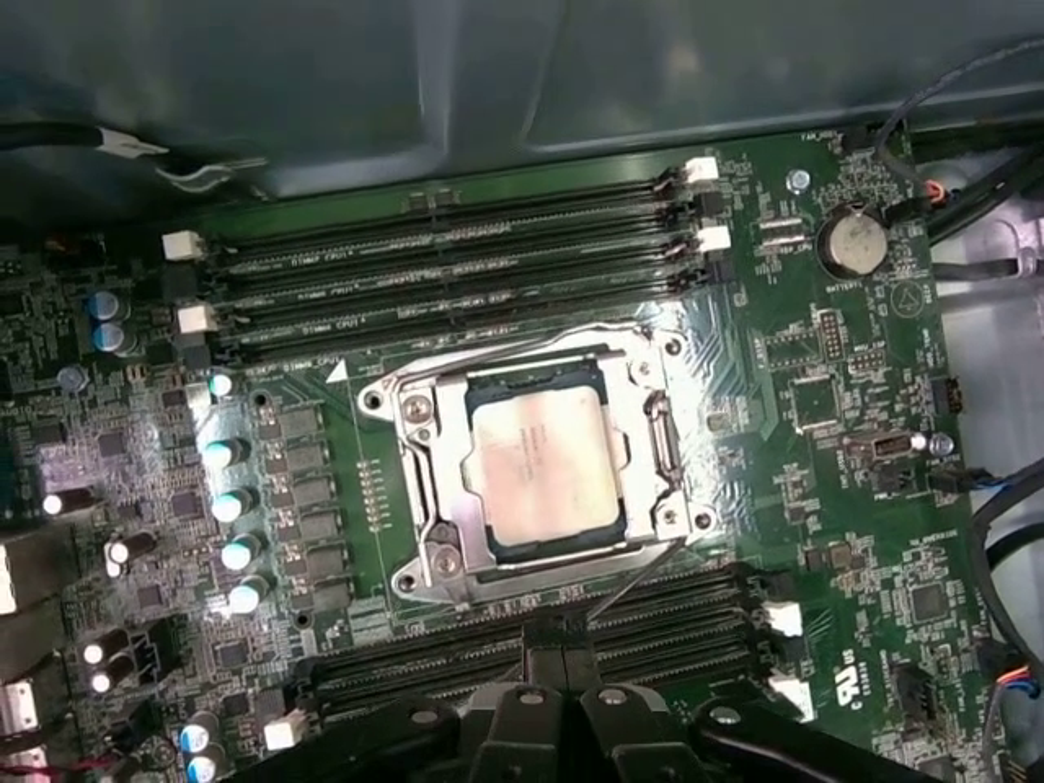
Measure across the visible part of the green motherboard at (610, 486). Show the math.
True size ~ 27.9 cm
Edges: (77, 546), (959, 448)
Apparent size = sqrt((959 - 77)**2 + (546 - 448)**2) = 887 px
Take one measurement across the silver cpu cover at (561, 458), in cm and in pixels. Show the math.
True size ~ 8.2 cm
Edges: (408, 488), (675, 436)
Apparent size = sqrt((675 - 408)**2 + (488 - 436)**2) = 272 px
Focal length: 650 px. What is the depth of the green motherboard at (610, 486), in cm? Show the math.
Depth = focal length * true size / apparent size = 650 * 27.9 / 887 = 20.4 cm
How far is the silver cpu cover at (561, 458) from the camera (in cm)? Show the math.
Depth = focal length * true size / apparent size = 650 * 8.2 / 272 = 19.6 cm
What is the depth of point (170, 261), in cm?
17.6
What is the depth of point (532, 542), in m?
0.194
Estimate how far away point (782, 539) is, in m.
0.210
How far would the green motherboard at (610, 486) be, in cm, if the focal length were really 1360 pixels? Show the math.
Depth = focal length * true size / apparent size = 1360 * 27.9 / 887 = 42.8 cm
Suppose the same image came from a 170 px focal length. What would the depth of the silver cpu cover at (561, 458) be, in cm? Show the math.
Depth = focal length * true size / apparent size = 170 * 8.2 / 272 = 5.1 cm
